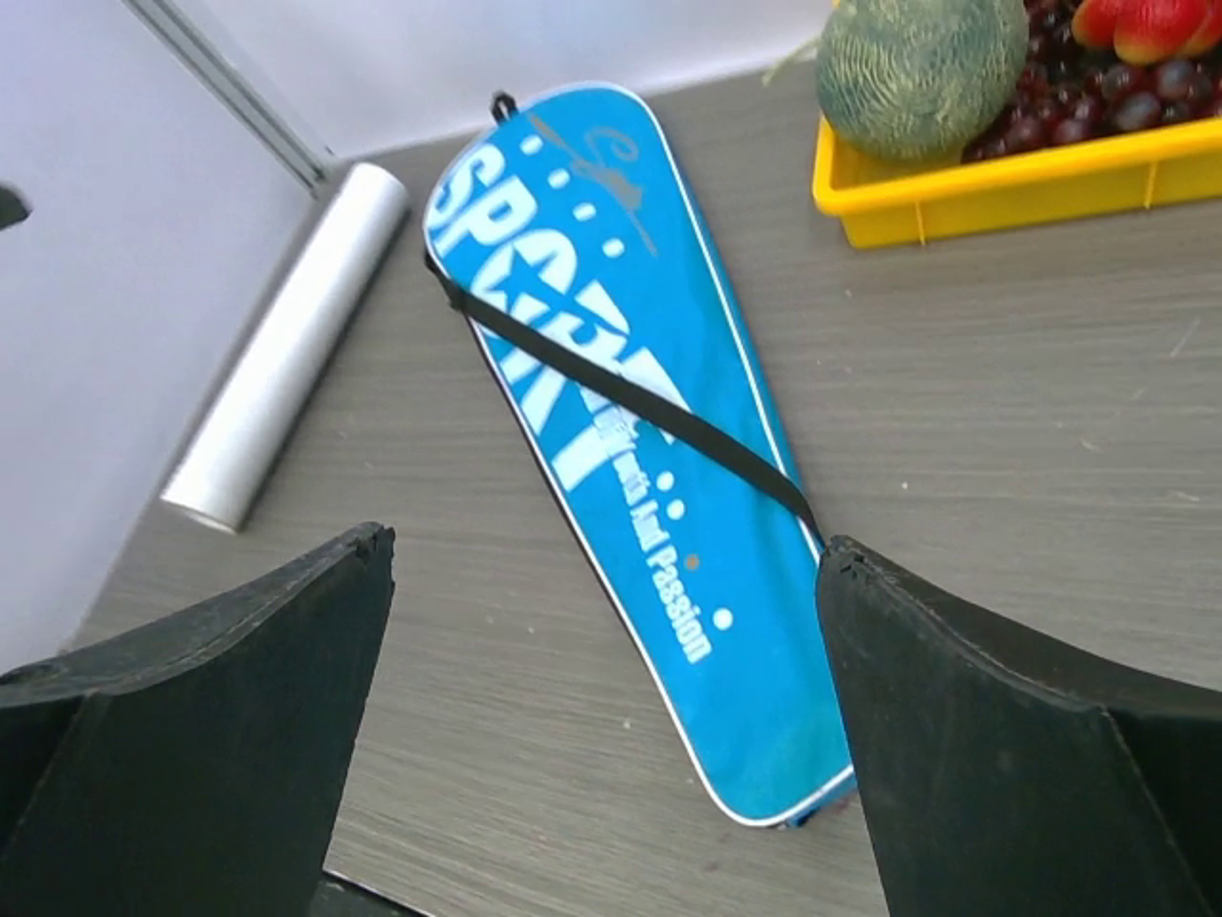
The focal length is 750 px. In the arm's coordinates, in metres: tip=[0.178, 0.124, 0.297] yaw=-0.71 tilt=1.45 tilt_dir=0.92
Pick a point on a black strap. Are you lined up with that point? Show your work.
Black strap: pixel (554, 354)
Going straight down, the gripper lands at: (866, 773)
Error right in the image ≈ -0.169 m
Error up in the image ≈ 0.299 m
Image right, in the arm's axes = (cos(yaw), sin(yaw)) = (cos(-0.71), sin(-0.71)) = (0.758, -0.652)
Image up, in the arm's axes = (-sin(yaw), cos(yaw)) = (0.652, 0.758)
Move = error right × image right + error up × image up = -0.169 × (0.758, -0.652) + 0.299 × (0.652, 0.758) = (0.067, 0.337) m
Goal = tip + move = (0.178, 0.124) + (0.067, 0.337) = (0.245, 0.461) m
Length of the move = √(0.067² + 0.337²) = 0.344 m
Lined up (within 0.02 m)? 0.344 ≥ 0.02, so no
